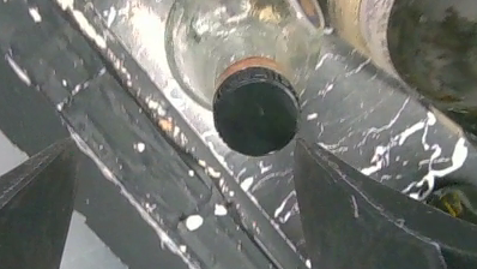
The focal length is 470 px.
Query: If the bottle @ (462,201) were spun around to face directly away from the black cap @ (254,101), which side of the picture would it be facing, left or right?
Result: Right
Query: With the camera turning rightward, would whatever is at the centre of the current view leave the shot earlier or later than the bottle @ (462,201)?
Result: Earlier
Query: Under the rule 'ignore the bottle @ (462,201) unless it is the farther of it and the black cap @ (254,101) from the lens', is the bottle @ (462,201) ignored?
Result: No
